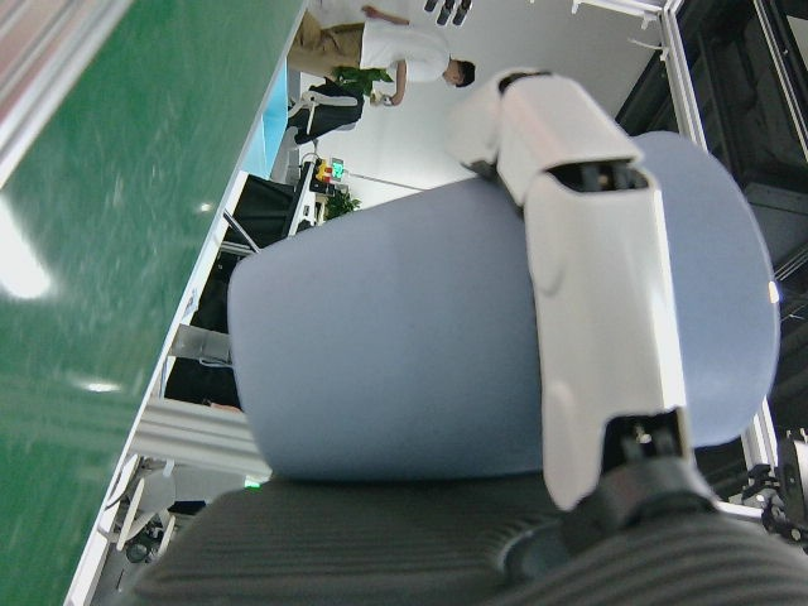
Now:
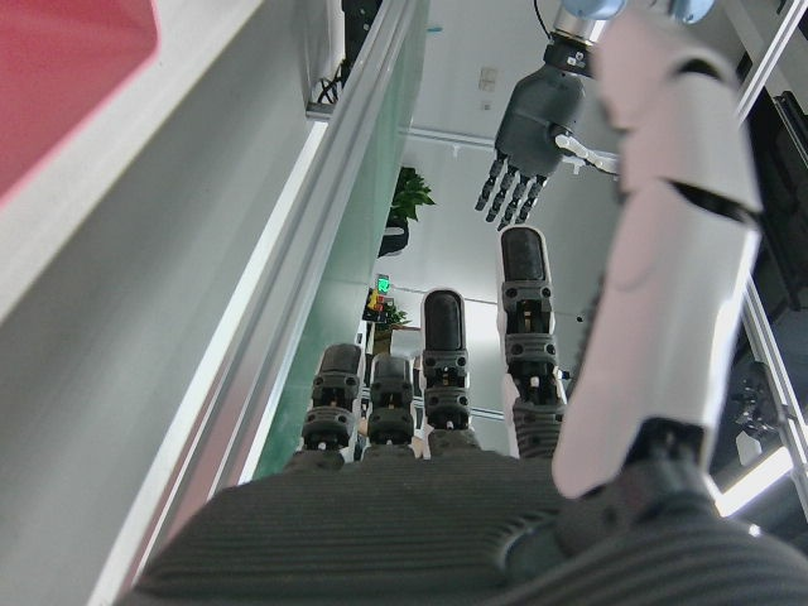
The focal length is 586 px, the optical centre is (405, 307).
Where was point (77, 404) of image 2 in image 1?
out of view
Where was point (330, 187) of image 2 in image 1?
out of view
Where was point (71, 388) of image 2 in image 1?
out of view
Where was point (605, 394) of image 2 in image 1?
on the gripper
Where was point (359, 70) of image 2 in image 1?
out of view
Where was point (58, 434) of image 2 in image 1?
out of view
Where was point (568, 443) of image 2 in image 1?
on the gripper
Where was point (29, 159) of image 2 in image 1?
out of view
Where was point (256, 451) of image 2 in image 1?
[87, 62]
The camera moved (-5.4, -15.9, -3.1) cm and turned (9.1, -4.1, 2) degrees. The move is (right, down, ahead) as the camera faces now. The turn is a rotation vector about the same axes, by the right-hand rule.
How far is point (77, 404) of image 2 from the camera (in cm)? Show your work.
In image 1: out of view, so can't triangulate
Estimated depth ≈ 51.3 cm
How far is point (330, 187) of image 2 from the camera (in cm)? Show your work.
In image 1: out of view, so can't triangulate
Estimated depth ≈ 51.8 cm
